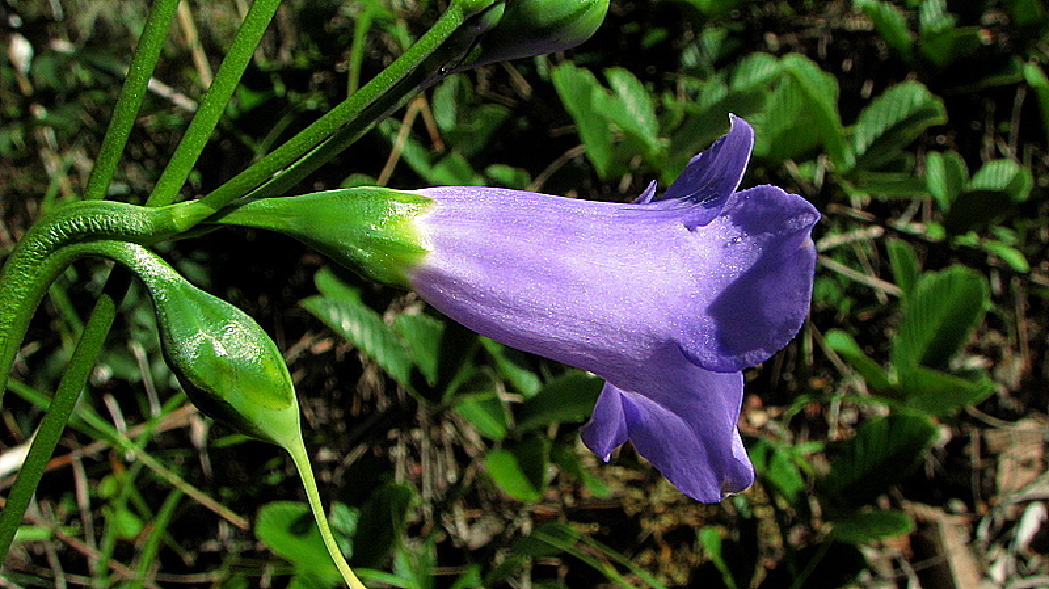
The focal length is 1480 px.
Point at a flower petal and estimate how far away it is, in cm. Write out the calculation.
Position in the image: (753, 280)
Endpoints: (721, 371), (782, 190)
Size in pixels = √((782 − 721)² + (371 − 190)²) = 191 px
Physical size ≈ 1.5 cm
Distance from the camera = focal length × physical size ÷ size in pixels = 1480 × 1.5 ÷ 191 = 11.6 cm
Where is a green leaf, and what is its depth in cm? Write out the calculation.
Position in the image: (359, 325)
Endpoints: (315, 280), (412, 387)
Size in pixels = √((412 − 315)² + (387 − 280)²) = 144 px
Physical size ≈ 1.9 cm
Distance from the camera = focal length × physical size ÷ size in pixels = 1480 × 1.9 ÷ 144 = 19.5 cm
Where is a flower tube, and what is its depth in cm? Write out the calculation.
Position in the image: (602, 290)
Endpoints: (230, 211), (791, 337)
Size in pixels = √((791 − 230)² + (337 − 211)²) = 575 px
Physical size ≈ 4.8 cm
Distance from the camera = focal length × physical size ÷ size in pixels = 1480 × 4.8 ÷ 575 = 12.4 cm
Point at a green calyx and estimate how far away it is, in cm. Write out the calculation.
Position in the image: (345, 226)
Endpoints: (222, 210), (421, 239)
Size in pixels = √((421 − 222)² + (239 − 210)²) = 201 px
Physical size ≈ 1.6 cm
Distance from the camera = focal length × physical size ÷ size in pixels = 1480 × 1.6 ÷ 201 = 11.8 cm
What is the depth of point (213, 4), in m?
0.28
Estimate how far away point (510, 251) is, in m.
0.12
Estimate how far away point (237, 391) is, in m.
0.11
